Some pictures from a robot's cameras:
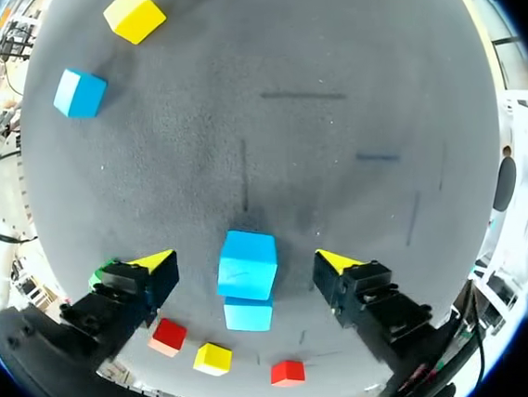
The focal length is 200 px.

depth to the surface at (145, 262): 8 cm
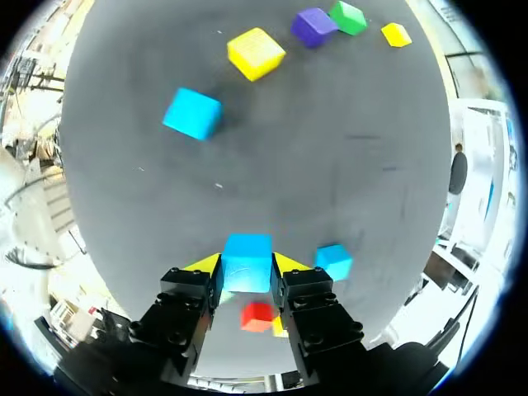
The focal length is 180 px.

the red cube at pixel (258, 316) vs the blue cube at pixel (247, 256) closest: the blue cube
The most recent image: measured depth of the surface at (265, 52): 10 cm
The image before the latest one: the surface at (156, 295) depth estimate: 8 cm
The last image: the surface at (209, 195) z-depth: 15 cm
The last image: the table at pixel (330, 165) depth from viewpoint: 15 cm
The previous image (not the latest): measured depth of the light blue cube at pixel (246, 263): 10 cm
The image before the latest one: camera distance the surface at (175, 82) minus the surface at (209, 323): -6 cm
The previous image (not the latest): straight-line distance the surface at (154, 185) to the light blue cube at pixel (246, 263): 8 cm
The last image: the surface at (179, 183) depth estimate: 15 cm
